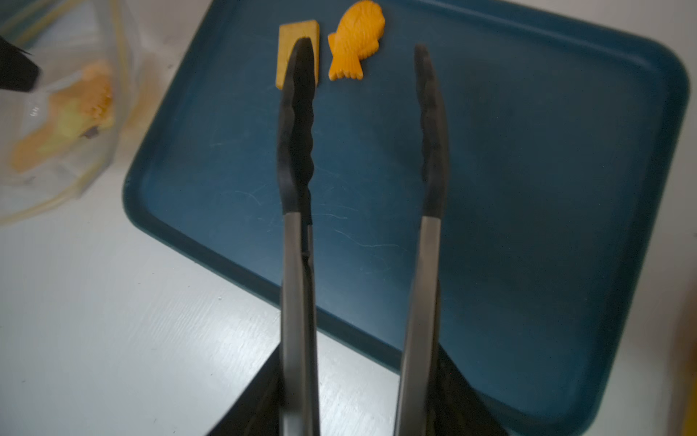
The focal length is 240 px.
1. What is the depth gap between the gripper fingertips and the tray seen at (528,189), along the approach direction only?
Approx. 0.10m.
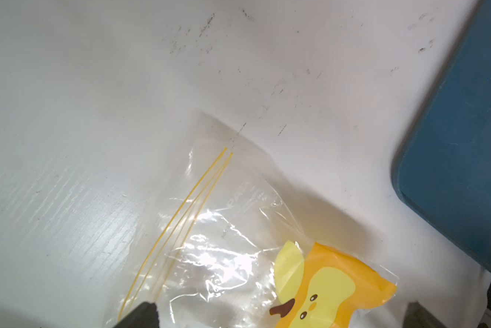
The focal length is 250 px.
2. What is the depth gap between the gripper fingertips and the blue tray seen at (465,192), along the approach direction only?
Approx. 0.19m.
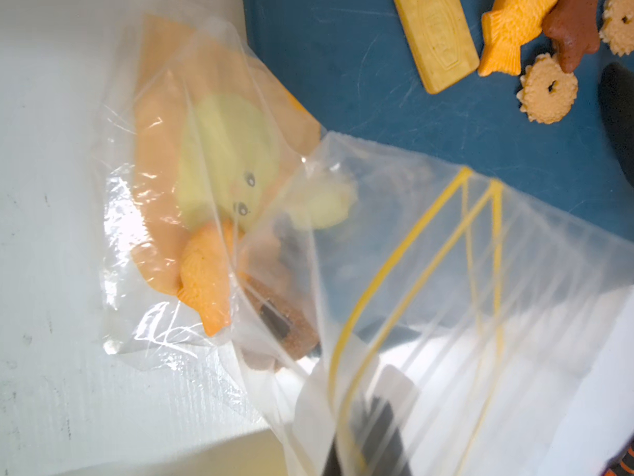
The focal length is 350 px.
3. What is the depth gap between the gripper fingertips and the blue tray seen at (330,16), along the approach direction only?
Approx. 0.14m.
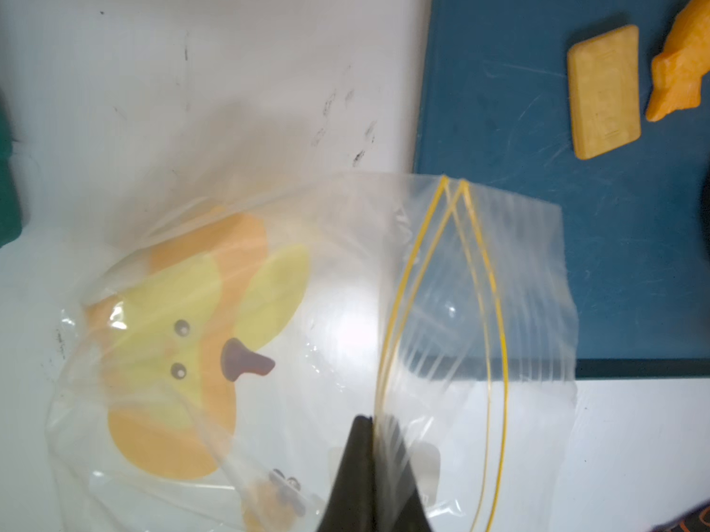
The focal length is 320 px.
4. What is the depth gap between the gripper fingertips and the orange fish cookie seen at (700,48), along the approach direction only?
Approx. 0.13m.
